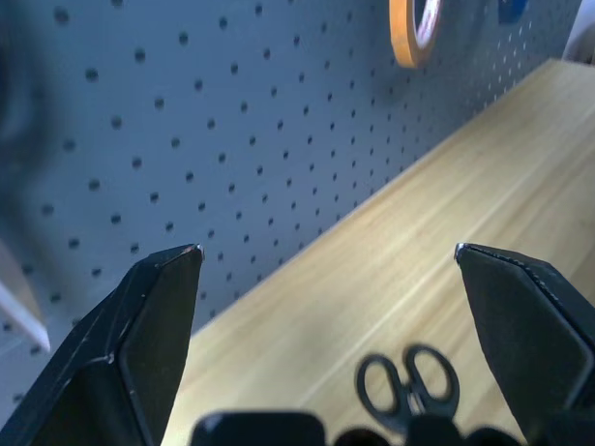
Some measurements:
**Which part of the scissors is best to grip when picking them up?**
The black handle loops

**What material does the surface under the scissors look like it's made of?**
Wood

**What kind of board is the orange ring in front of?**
Pegboard

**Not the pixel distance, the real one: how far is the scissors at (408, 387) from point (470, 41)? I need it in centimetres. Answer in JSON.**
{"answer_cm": 32.7}

